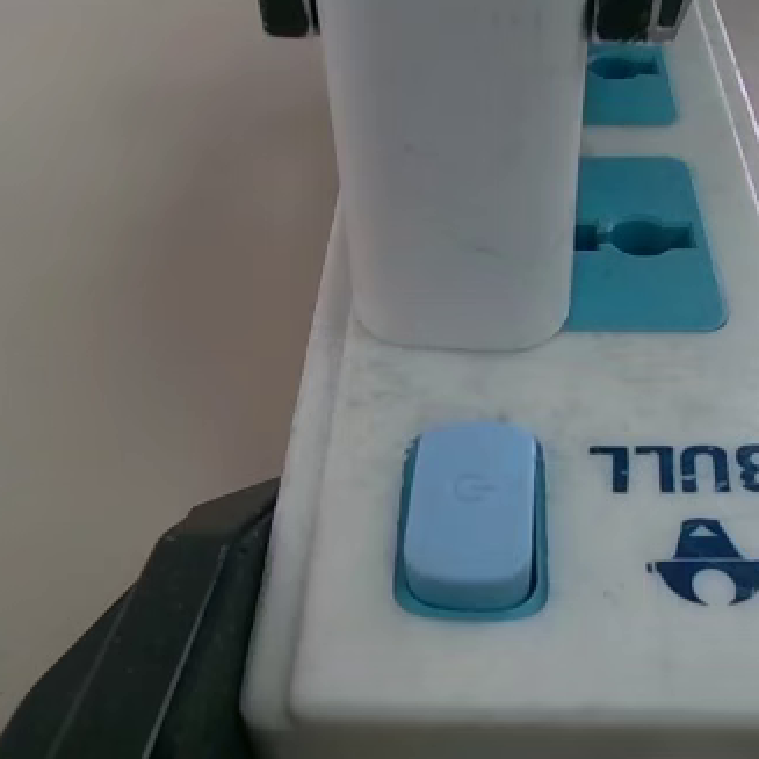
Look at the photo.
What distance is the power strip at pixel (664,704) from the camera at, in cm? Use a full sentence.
The power strip at pixel (664,704) lies at roughly 7.0 cm from the camera.

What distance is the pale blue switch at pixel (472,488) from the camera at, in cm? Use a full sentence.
The pale blue switch at pixel (472,488) lies at roughly 8.3 cm from the camera.

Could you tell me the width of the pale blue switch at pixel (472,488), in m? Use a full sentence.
A grasp on the pale blue switch at pixel (472,488) requires a jaw opening of about 0.011 m.

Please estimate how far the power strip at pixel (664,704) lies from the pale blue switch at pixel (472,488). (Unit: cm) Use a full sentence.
Measured point to point, the power strip at pixel (664,704) and the pale blue switch at pixel (472,488) are 2.5 cm apart.

